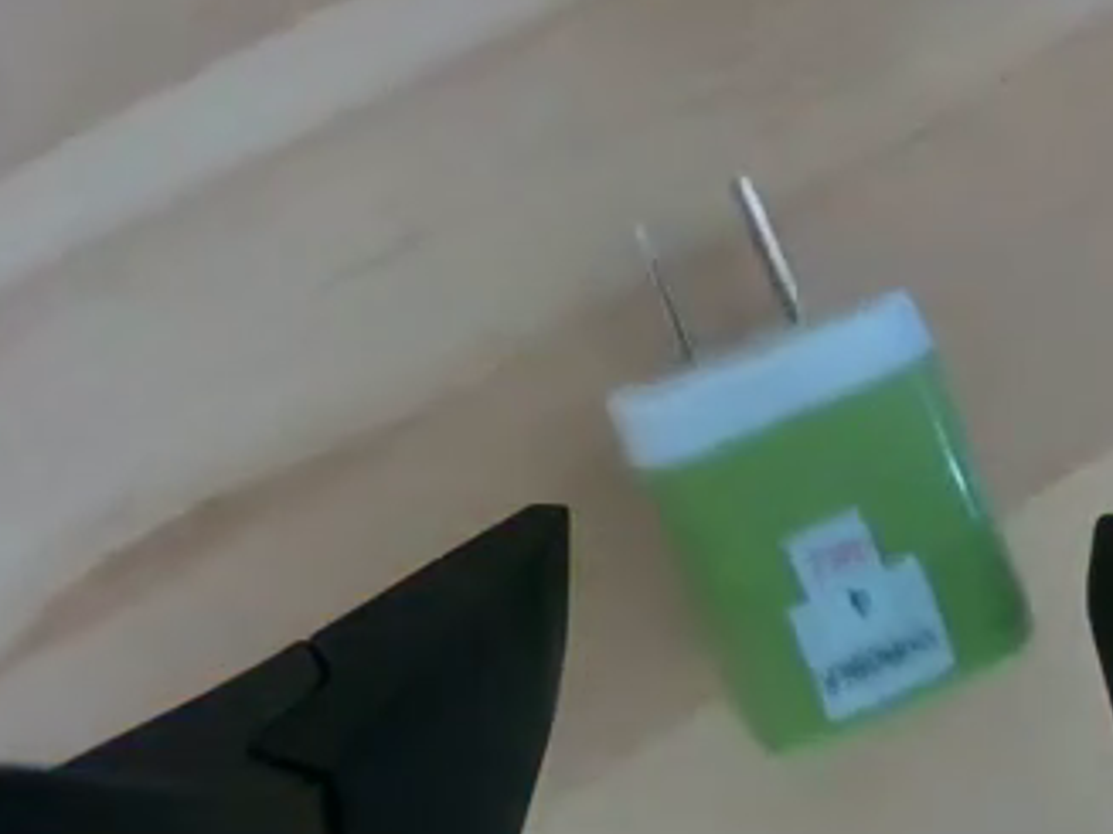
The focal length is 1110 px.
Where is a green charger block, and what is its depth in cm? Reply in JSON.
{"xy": [794, 444], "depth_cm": 10.9}
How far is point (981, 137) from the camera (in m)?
0.138
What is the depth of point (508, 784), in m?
0.087
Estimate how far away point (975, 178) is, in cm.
13.8
